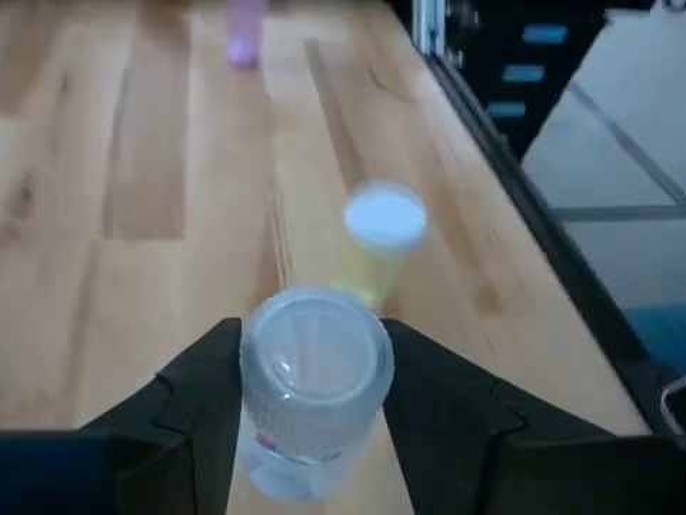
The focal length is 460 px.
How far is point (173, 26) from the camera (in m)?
0.37
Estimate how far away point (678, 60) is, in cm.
244.1
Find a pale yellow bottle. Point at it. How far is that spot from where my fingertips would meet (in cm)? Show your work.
Where the fingertips would meet: at (319, 343), depth ≈ 11.0 cm
Pale yellow bottle: at (385, 219), depth ≈ 15.6 cm
Ahead = object depth - fingertip depth = 15.6 - 11.0 = 4.6 cm
Right of the fingertips ≈ 2.7 cm
Down from the fingertips ≈ -3.3 cm
Distance = √(ahead² + right² + down²) = √(4.6² + 2.7² + (-3.3)²) = 6.3 cm
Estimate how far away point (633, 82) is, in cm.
224.4
